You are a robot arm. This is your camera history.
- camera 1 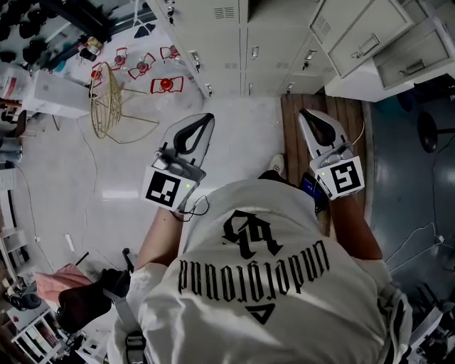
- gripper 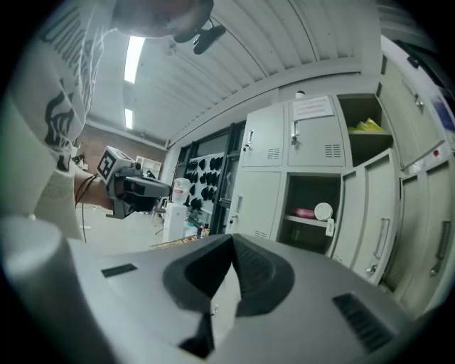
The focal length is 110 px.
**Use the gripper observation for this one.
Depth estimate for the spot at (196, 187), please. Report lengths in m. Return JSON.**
{"answer_m": 2.54}

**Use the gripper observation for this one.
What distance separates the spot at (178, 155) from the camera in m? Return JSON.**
{"answer_m": 3.78}

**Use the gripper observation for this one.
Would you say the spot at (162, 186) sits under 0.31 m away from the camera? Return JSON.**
{"answer": true}

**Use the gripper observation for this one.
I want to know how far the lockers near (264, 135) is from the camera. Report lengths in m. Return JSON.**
{"answer_m": 0.61}

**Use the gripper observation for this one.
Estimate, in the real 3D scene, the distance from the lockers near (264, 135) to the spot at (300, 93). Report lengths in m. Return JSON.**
{"answer_m": 0.40}

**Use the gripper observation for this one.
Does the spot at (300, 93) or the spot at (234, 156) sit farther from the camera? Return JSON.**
{"answer": "spot at (234, 156)"}

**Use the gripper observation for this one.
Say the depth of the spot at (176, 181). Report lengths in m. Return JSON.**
{"answer_m": 1.80}

